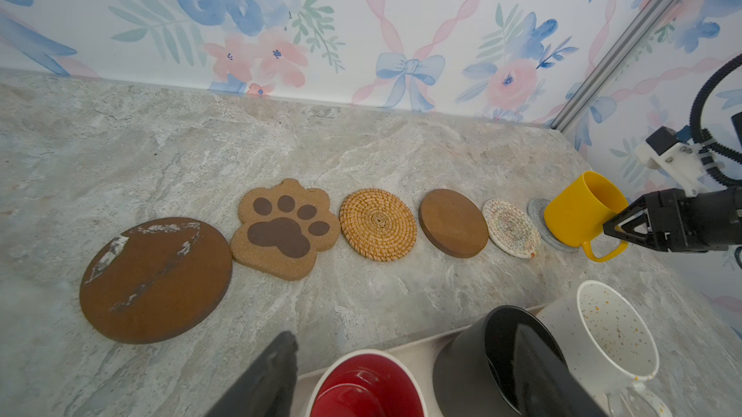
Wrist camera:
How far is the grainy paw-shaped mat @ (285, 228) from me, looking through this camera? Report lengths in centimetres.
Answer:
around 34.4 centimetres
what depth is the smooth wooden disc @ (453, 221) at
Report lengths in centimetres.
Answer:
around 43.9 centimetres
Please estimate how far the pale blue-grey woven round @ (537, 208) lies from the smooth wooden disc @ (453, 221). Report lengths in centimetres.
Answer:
around 19.9 centimetres
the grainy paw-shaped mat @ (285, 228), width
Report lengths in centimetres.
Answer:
around 11.2 centimetres
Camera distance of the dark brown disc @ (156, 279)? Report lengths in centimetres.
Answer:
around 26.4 centimetres
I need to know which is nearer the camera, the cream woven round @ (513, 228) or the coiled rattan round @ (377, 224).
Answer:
the coiled rattan round
